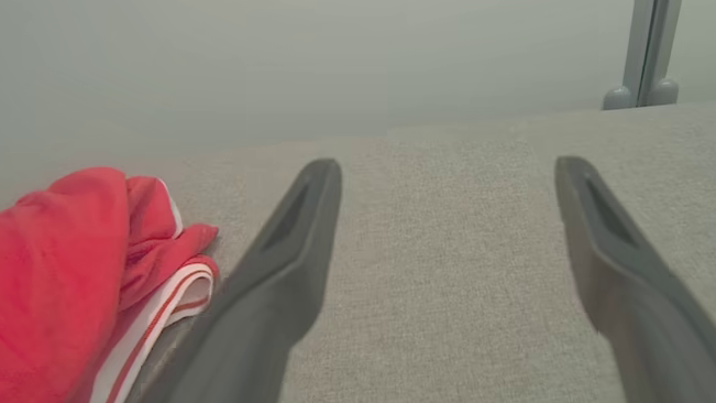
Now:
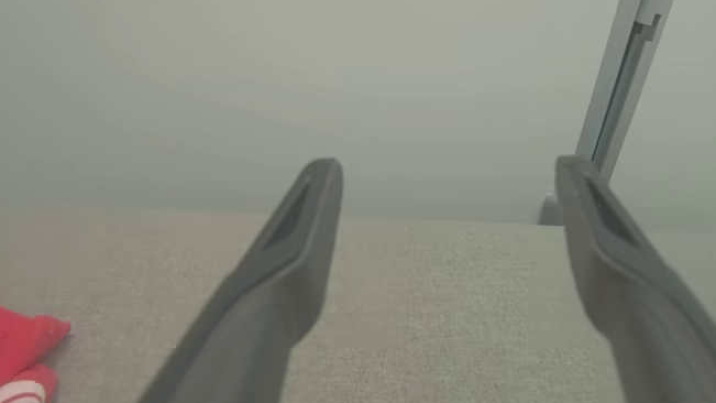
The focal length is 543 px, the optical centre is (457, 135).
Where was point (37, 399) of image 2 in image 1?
[207, 274]
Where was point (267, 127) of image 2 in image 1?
[337, 66]
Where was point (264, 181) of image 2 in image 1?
[344, 116]
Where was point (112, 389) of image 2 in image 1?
hidden
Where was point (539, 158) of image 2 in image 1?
[594, 54]
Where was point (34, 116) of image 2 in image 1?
[142, 90]
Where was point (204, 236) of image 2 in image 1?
[303, 155]
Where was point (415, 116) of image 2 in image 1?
[468, 33]
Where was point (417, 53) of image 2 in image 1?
out of view
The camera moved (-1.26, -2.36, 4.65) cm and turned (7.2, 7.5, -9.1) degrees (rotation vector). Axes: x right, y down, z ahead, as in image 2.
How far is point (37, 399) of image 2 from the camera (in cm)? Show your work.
Match in image 1: (207, 274)
Lens distortion: too large to triangulate
Estimated depth ~ 21.7 cm
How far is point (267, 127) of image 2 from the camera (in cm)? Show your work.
Match in image 1: (337, 66)
Lens distortion: small
Corrected for the turn = (337, 66) rotated by (-7.2, -7.5, 9.1) degrees = (269, 109)
Disparity in y = 109 - 127 = -18 px
Pixels from centre = 109 - 135 = -26 px
Depth = (focal length * move down - pixels from centre * move ahead) / disparity = (543 * (-2.36) - (-26) * 4.65) / (-18) = (-1281.48 - (-120.9)) / (-18) = -1160.58 / (-18) = 64.5 cm
